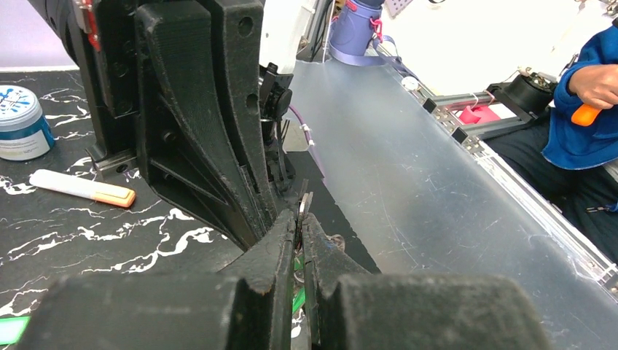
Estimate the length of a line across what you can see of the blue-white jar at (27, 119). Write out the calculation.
True size ≈ 8.8 cm
Edge pixels: (27, 89), (27, 160)
Apparent size = 160 - 89 = 71 px
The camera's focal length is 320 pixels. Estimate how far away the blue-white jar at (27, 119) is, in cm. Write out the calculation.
Depth = focal length * true size / apparent size = 320 * 8.8 / 71 = 39.7 cm
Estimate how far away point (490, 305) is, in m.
0.031
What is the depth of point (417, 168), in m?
0.612
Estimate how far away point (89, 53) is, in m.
0.115
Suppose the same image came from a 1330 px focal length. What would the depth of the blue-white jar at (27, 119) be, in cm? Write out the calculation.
Depth = focal length * true size / apparent size = 1330 * 8.8 / 71 = 164.8 cm
